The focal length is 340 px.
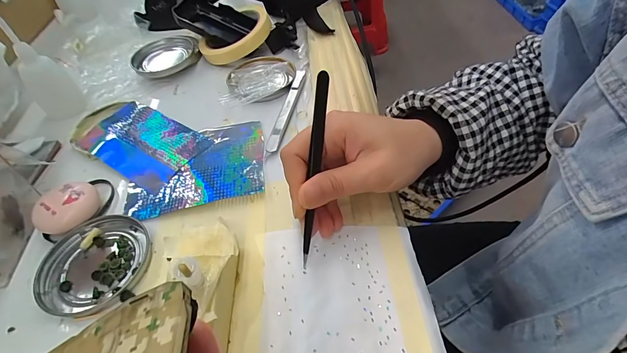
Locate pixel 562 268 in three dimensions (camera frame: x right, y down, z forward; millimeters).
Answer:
(160, 59, 219)

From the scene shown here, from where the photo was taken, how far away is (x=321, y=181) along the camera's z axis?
0.223 meters

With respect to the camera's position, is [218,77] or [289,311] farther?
[218,77]

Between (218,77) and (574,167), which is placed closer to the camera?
(574,167)

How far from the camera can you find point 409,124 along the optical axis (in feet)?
0.837

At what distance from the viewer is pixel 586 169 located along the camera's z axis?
0.197m

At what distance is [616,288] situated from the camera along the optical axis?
18.4 centimetres

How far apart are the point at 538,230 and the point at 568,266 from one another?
0.032 meters

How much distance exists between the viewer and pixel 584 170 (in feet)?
0.654

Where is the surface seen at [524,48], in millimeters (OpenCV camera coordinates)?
(215, -131, 349)

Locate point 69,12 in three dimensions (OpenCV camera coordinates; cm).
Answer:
(-42.9, -28.8, 60.1)

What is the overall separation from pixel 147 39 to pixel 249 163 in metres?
0.331

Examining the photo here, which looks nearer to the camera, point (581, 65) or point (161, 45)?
point (581, 65)

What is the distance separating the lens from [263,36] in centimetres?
42.1

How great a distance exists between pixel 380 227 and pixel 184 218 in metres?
0.156

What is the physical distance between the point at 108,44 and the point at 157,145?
257 mm

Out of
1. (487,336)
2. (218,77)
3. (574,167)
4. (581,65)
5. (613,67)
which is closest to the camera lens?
(613,67)

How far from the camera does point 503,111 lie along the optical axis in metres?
0.278

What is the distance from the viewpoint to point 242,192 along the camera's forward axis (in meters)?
0.285

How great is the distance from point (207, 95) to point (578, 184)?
0.383m

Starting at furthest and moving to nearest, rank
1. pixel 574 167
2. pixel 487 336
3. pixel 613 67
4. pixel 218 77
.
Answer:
pixel 218 77 > pixel 487 336 > pixel 574 167 > pixel 613 67

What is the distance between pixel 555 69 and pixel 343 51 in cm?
23.3

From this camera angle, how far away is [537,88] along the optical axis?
303mm
